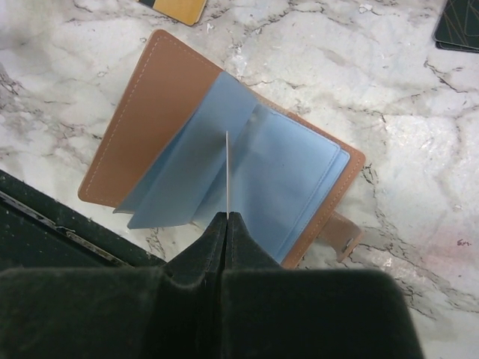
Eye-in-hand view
Find the left/right offset of the black card seen at column 450, row 31 relative to the tips of the gripper. I need it in millimetres. A rough figure will do.

127 mm to the right.

How far would the fingers have to move in a straight line to touch the tan-brown card holder seen at column 172, row 78 (millimetres)? A rough figure will do.

Approximately 82 mm.

Need depth of the black card seen at column 450, row 31 from the camera. I need it in millimetres. A rough figure will do.

Approximately 167 mm.

